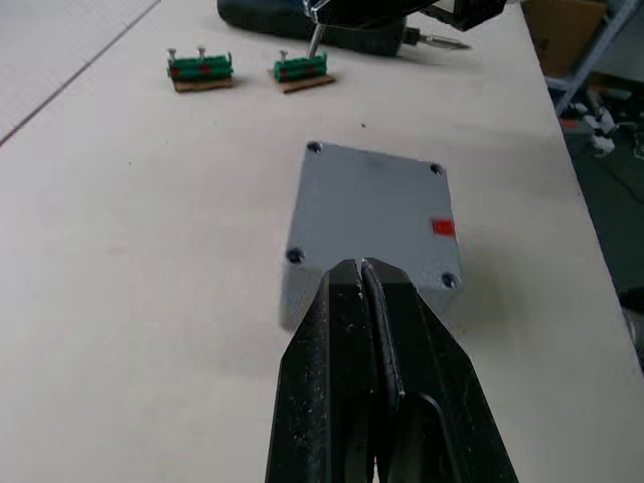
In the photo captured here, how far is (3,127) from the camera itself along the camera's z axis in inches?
9.80

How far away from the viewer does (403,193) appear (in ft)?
0.595

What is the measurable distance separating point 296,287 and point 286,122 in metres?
0.166

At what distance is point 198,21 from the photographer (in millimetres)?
362

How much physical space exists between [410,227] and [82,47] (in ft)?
1.019

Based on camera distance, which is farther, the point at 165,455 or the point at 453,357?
the point at 165,455

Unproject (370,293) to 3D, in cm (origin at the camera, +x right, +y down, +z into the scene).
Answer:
(0.9, 1.0, 7.9)

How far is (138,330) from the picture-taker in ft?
0.593

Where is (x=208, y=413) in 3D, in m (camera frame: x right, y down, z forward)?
(-0.048, 0.072, 0.164)

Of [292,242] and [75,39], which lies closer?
[292,242]

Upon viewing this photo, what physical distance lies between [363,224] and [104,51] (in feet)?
0.935

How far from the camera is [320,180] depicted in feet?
0.590

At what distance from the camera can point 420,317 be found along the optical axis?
0.070m

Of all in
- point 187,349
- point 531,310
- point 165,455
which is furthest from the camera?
point 531,310

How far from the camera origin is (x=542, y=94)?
371mm

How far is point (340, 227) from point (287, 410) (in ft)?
0.367

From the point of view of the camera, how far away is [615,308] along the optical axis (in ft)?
0.744
